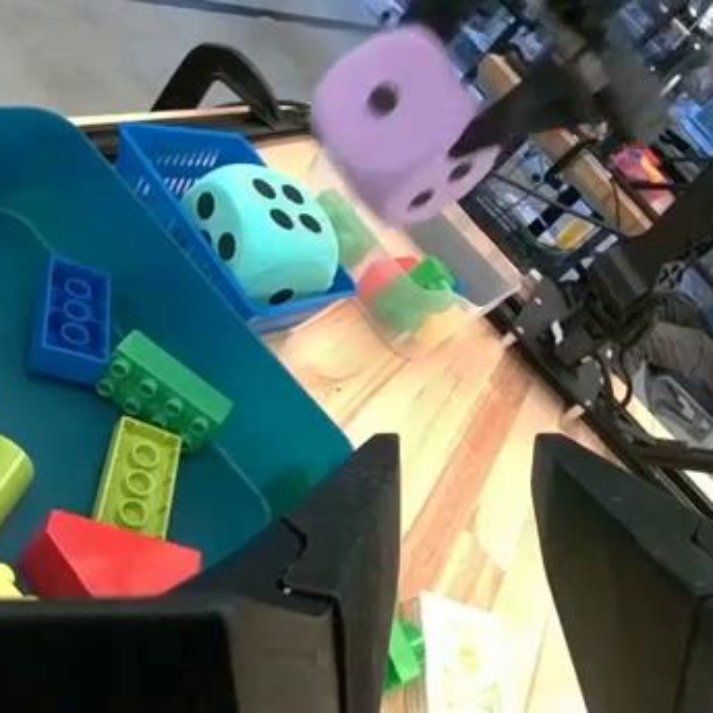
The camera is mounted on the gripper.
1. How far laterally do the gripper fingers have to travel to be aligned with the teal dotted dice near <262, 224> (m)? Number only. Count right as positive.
-0.102
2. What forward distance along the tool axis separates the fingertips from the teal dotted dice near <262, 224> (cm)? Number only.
30.3
